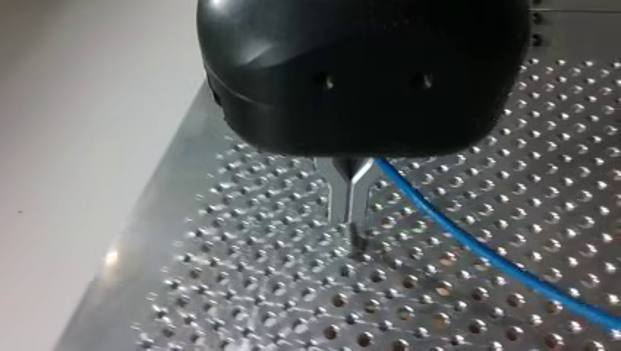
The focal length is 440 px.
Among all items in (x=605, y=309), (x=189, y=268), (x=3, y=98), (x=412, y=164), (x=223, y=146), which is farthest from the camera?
(x=3, y=98)

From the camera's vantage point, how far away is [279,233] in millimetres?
308

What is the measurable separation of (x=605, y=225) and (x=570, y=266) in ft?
0.123

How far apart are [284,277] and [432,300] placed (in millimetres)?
93

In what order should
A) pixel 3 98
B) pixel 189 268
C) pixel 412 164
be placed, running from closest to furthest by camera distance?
pixel 189 268
pixel 412 164
pixel 3 98

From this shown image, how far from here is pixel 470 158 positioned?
0.320m

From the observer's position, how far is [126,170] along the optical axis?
1.303ft

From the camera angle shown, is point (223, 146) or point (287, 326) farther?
point (223, 146)

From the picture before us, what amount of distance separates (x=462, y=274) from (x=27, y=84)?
0.506 metres

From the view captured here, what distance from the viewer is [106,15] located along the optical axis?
0.562 meters

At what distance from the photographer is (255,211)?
1.054 feet

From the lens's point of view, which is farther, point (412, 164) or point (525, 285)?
point (412, 164)

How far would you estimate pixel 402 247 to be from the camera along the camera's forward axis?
288 millimetres

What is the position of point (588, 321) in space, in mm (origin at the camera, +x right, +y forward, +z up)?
(151, 247, -73)

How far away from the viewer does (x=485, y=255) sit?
274mm

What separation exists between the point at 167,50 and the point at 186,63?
0.043 metres

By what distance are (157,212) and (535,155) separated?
0.910 ft

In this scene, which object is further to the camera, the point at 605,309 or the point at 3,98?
the point at 3,98

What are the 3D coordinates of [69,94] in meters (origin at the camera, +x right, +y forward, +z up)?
(-0.265, 0.482, 0.103)

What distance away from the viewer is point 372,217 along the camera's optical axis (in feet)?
0.999

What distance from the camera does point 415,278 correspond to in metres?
0.276

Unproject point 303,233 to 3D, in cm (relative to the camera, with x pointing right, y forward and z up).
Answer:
(-0.8, 30.5, -3.0)

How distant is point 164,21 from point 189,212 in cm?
31.5
